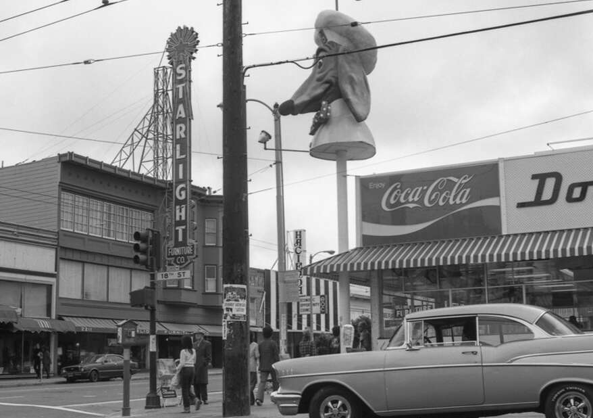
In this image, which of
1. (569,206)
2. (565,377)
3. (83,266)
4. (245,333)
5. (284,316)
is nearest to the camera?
(565,377)

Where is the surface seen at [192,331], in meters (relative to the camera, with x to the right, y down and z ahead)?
(-6.07, 7.17, 49.35)

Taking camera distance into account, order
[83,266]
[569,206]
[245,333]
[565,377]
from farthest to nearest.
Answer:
[83,266], [569,206], [245,333], [565,377]

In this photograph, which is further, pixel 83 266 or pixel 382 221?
pixel 83 266

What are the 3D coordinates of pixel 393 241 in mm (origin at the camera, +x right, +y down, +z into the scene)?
(2281, 771, 19794)

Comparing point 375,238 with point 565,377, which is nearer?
point 565,377

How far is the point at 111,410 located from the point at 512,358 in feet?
39.2

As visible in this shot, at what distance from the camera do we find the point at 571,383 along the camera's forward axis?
10.4 meters

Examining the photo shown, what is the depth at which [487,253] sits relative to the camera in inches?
702

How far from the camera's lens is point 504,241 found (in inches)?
720

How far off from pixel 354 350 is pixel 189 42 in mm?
28341

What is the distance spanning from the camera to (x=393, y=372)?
11388 millimetres

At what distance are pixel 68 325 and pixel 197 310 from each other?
11.2 m

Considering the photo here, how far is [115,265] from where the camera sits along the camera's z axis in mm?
47088

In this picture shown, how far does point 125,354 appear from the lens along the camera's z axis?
1662 centimetres

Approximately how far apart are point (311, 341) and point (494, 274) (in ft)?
14.3

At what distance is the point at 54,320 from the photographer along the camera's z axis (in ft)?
137

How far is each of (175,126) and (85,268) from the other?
1167 cm

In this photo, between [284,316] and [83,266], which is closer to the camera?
[284,316]

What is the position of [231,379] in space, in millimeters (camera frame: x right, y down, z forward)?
(-1127, 2970, 14729)

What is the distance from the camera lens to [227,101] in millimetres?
15409

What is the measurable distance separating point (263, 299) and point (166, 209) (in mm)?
7272

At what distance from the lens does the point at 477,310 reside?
11.3 m
